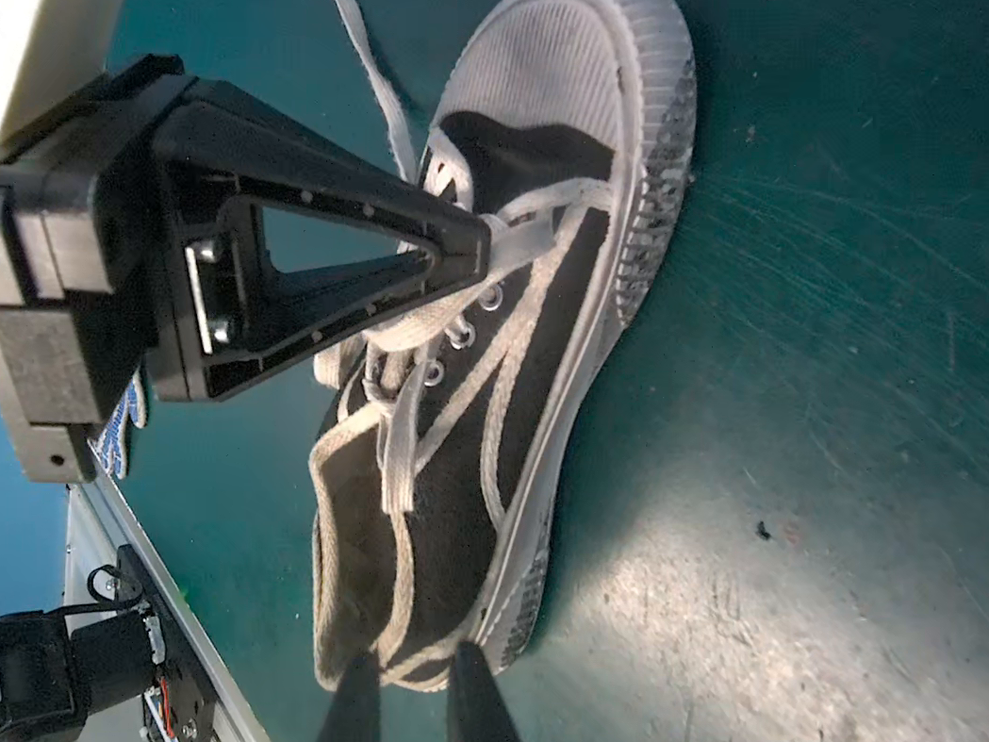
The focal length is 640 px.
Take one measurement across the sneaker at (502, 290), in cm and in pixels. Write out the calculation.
True size ~ 21.9 cm
Edge pixels: (496, 8), (510, 662)
Apparent size = sqrt((510 - 496)**2 + (662 - 8)**2) = 654 px
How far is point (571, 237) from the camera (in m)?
0.185
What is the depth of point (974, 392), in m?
0.151
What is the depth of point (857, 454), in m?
0.169
